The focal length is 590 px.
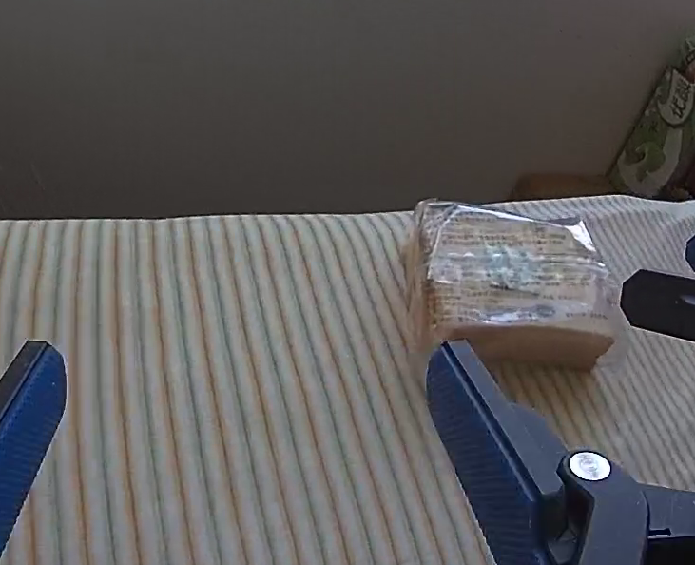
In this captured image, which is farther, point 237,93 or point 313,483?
point 237,93

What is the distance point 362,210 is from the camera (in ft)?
2.667

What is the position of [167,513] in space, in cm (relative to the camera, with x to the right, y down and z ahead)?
(-6.2, 8.7, 19.8)

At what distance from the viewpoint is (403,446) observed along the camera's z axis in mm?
248

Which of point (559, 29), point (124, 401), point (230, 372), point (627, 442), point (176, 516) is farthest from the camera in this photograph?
point (559, 29)

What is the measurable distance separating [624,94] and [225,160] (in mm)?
659

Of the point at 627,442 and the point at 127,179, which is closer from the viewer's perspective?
the point at 627,442

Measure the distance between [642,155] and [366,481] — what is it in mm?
911

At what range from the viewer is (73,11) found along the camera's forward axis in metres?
0.465

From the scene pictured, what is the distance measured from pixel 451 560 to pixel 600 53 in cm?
78.2

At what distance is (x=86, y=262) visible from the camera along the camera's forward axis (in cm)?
25.9

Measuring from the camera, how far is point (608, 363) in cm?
31.3

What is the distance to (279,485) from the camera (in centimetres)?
22.0

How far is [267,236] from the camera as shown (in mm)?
307

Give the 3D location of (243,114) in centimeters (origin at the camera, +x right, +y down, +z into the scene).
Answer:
(-11.4, -18.6, 62.5)

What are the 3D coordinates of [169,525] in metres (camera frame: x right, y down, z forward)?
(-0.061, 0.091, 0.195)

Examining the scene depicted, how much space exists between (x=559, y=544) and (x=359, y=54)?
2.043 ft

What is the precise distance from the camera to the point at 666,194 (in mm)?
898

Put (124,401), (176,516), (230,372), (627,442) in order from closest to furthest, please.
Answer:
(176,516), (124,401), (230,372), (627,442)

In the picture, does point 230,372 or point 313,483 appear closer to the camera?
point 313,483

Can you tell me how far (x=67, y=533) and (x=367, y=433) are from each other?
0.128 meters

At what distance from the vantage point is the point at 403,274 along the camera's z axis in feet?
1.046

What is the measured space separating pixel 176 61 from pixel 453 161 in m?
0.426
